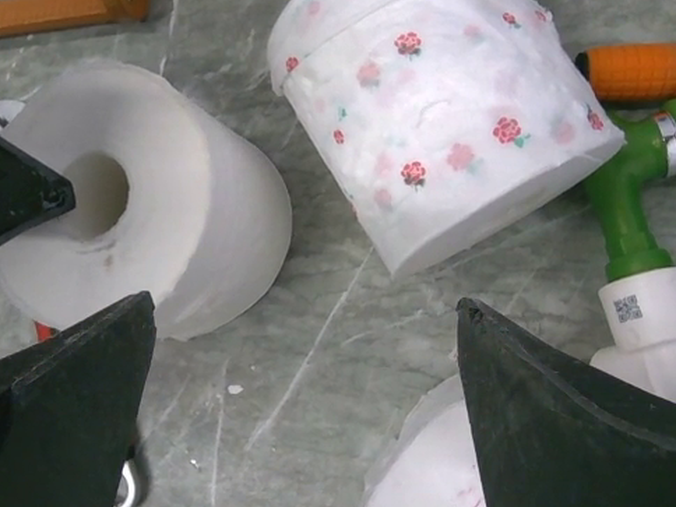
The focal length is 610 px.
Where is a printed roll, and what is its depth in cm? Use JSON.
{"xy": [425, 76], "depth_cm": 22.0}
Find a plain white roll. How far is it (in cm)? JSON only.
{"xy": [175, 229], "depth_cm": 23.8}
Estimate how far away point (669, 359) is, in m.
0.242
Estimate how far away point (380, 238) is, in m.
0.244
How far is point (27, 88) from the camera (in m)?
0.389
